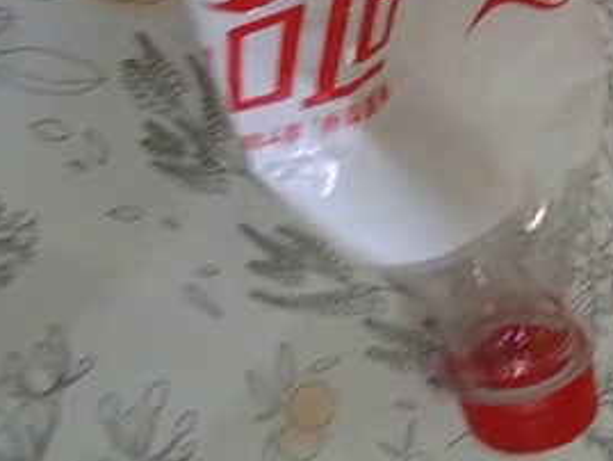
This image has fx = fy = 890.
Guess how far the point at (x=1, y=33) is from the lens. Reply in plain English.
166 millimetres, roughly.
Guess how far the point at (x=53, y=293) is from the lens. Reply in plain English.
178 millimetres, roughly.
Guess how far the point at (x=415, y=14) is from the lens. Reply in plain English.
138 millimetres, roughly.
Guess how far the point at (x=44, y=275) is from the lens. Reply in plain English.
177 millimetres, roughly.
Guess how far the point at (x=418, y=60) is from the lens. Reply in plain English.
142 millimetres, roughly.
